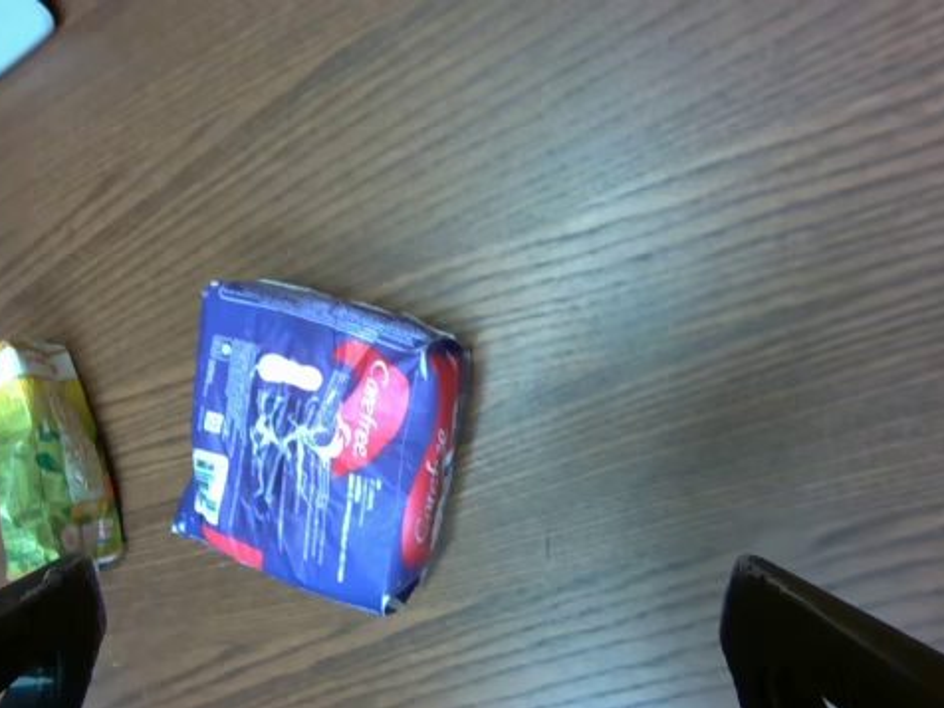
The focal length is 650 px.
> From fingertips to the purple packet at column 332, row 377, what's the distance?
Around 180 millimeters to the purple packet at column 332, row 377.
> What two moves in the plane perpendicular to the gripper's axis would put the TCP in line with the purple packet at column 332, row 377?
You'd move 33 millimeters to the left and 50 millimeters down.
